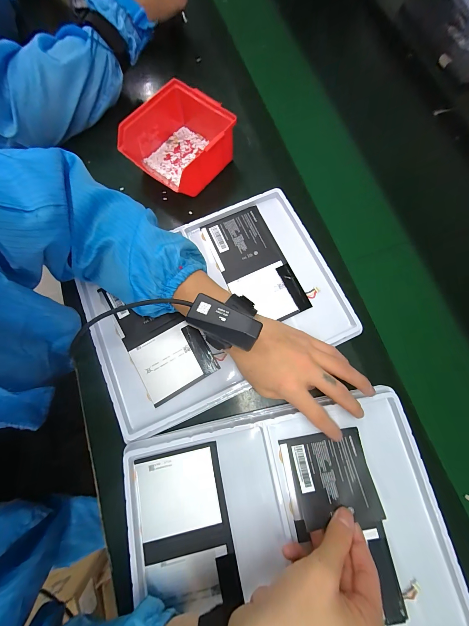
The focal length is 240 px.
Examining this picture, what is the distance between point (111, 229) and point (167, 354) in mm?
159

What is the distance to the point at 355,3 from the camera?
669mm

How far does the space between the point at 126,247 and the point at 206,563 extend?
0.338m

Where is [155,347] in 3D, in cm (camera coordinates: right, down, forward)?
(-10.1, 4.5, 31.0)

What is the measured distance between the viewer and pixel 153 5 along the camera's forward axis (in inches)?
15.42

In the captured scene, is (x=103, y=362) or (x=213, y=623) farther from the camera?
(x=103, y=362)

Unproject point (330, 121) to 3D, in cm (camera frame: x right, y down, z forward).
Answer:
(28.0, -55.9, 70.2)

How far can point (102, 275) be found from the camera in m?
0.302

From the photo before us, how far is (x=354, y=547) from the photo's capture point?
0.224 metres

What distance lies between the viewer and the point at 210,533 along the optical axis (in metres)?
0.252

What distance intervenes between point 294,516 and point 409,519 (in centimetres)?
12.3

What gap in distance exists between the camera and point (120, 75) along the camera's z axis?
14.94 inches

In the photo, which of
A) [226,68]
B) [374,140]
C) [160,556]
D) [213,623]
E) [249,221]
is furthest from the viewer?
[374,140]

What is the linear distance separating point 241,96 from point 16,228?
445 mm

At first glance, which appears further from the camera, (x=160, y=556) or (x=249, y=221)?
(x=249, y=221)

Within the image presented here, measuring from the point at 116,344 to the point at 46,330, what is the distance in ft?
0.242

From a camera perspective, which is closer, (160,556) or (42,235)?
(42,235)

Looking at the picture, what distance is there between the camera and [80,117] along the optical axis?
381 mm

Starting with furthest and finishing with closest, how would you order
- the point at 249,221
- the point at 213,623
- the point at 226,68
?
1. the point at 226,68
2. the point at 249,221
3. the point at 213,623

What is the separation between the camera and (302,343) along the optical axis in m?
0.266

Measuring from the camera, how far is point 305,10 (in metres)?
0.678

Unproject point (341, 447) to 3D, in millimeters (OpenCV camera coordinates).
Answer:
(121, 152, 272)

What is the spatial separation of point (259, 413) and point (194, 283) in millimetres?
175
